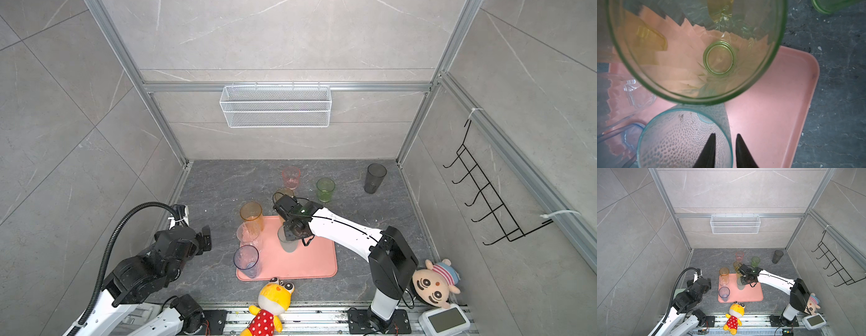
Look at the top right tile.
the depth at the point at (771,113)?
The camera is 7.4 in from the point at (771,113).
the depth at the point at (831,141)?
The camera is 7.7 in from the point at (831,141).
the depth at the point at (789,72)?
The camera is 7.1 in from the point at (789,72).
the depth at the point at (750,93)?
The camera is 7.3 in from the point at (750,93).
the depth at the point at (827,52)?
The camera is 7.0 in from the point at (827,52).
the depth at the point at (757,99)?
The camera is 7.3 in from the point at (757,99).
